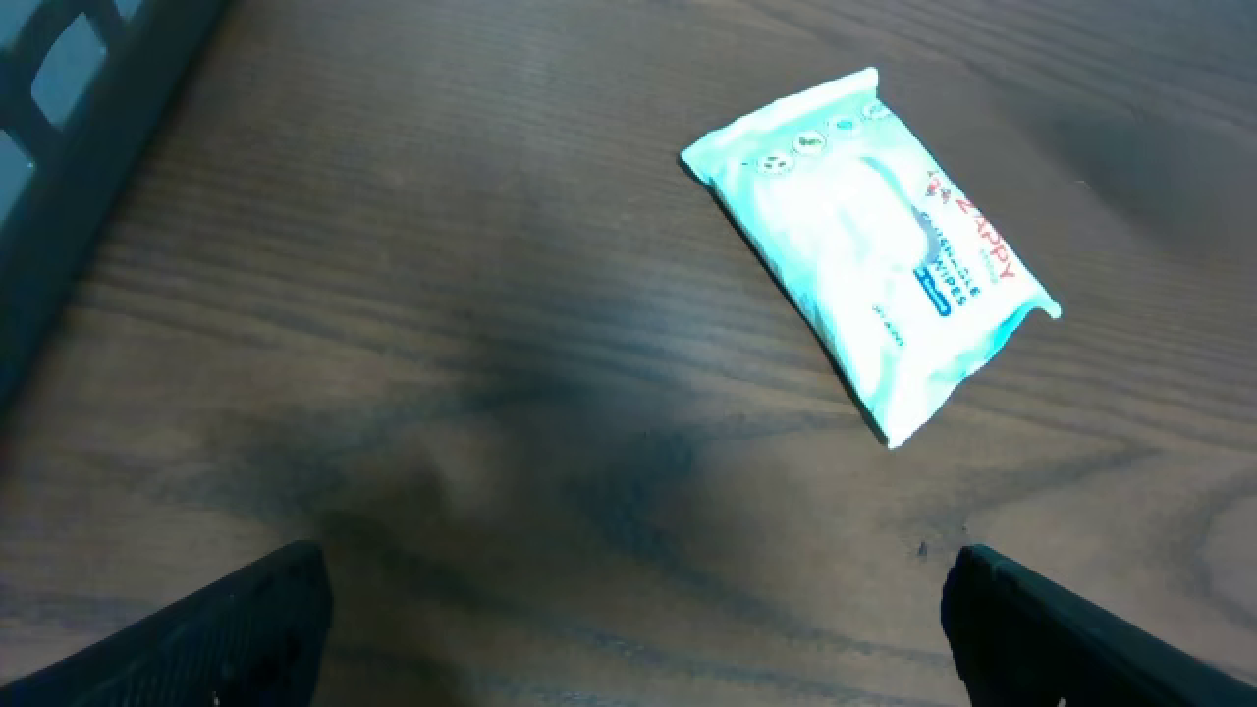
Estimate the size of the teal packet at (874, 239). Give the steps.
True span ≈ 12.2 cm
Opposite edges: (775, 102), (972, 374)
Span in pixels = √((972 - 775)² + (374 - 102)²) = 336 px
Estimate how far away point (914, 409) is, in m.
0.209
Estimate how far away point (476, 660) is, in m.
0.165
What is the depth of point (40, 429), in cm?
16.3
